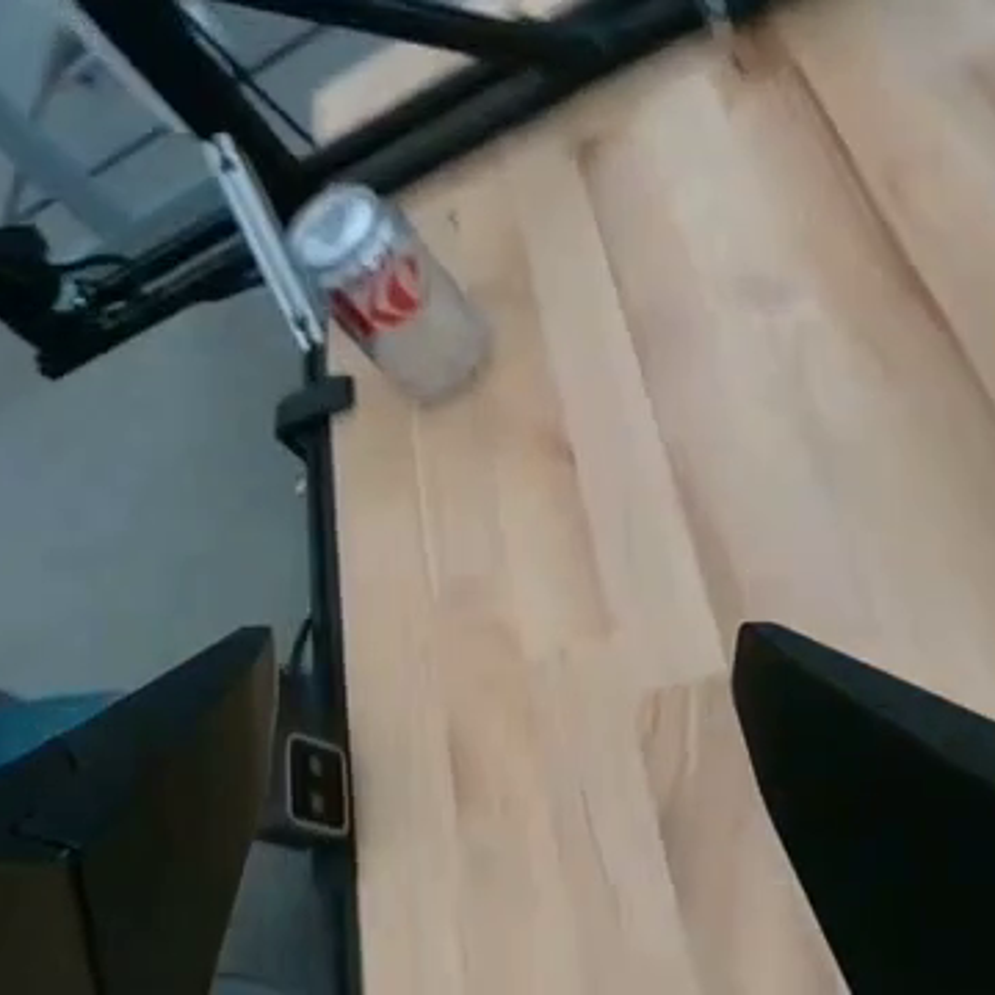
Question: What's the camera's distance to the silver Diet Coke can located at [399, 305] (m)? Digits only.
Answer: 0.48

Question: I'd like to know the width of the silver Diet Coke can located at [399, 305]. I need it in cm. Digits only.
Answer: 6

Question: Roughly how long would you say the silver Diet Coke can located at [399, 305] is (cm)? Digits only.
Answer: 13

